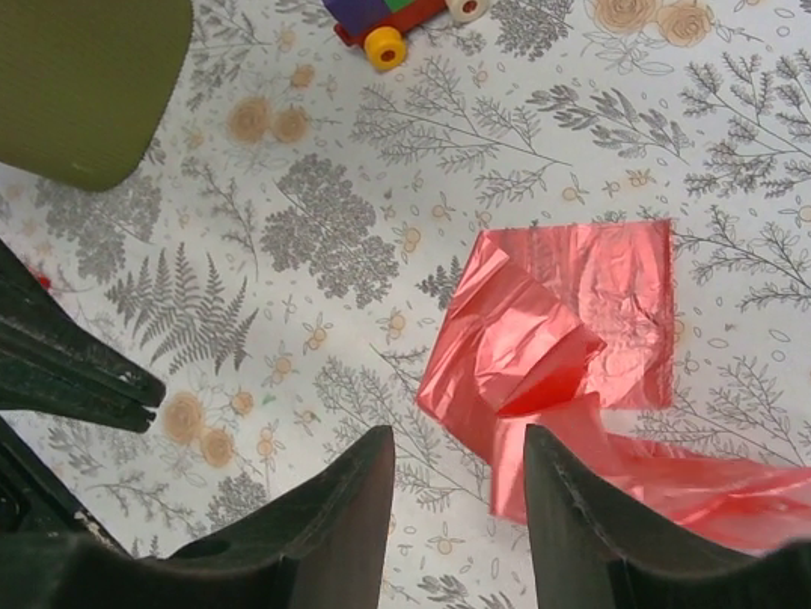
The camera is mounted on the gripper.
Tell me how far into the scene the toy brick car sits, measured from the camera. (in mm) Just the number. 395
Which way should I jog the tool to line it up with the toy brick car, left or right? left
